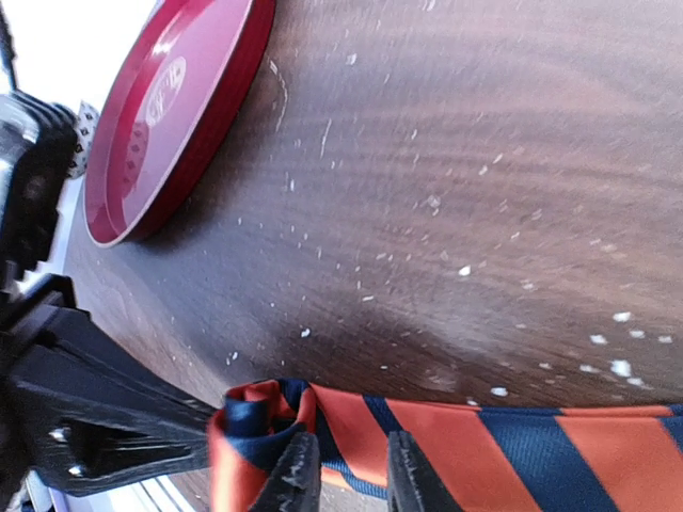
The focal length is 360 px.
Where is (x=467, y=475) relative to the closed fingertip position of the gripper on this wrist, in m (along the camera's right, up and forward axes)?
(0.036, -0.015, 0.003)

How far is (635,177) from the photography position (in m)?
0.088

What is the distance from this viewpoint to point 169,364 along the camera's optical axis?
0.215 meters

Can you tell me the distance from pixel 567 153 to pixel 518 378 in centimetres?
7.5

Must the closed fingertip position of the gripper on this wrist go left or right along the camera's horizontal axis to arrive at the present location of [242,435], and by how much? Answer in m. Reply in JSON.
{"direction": "left", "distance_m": 0.030}

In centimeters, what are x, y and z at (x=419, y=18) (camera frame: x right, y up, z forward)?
(3.4, 11.0, 14.3)

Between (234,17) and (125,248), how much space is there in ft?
0.724

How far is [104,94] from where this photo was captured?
461 mm

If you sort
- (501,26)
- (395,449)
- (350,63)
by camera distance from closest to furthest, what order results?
1. (395,449)
2. (501,26)
3. (350,63)

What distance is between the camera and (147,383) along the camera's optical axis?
10.5cm

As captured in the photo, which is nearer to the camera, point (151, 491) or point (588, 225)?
point (588, 225)

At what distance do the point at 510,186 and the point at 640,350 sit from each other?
0.225 feet

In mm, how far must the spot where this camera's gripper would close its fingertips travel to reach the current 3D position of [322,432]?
38

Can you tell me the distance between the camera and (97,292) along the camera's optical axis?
0.323 metres

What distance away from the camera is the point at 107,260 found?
31.4 cm

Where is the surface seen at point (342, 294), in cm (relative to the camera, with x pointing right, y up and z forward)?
(-0.2, -1.7, 14.5)

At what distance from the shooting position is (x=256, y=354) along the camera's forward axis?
0.550ft

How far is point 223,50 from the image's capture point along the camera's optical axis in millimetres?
238

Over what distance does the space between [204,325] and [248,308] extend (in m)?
0.041

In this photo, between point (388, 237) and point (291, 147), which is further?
point (291, 147)

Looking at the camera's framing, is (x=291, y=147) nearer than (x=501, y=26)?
No

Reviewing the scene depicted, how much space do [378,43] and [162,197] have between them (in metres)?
0.156

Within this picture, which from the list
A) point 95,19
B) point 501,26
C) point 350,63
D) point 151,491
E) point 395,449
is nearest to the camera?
point 395,449

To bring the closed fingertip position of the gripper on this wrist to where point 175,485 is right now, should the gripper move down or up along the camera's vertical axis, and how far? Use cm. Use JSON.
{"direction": "down", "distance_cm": 10.9}

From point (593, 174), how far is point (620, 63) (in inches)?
1.83

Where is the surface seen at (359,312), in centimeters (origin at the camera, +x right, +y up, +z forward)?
(0.5, -2.3, 13.9)

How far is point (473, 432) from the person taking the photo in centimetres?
9.9
